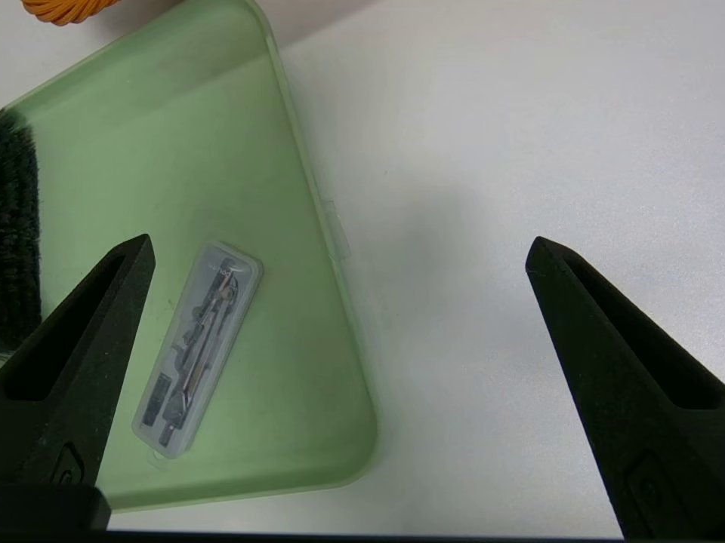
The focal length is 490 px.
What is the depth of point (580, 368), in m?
0.09
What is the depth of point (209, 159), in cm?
27.5
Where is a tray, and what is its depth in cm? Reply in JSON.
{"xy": [173, 161], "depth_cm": 28.3}
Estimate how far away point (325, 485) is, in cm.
25.6
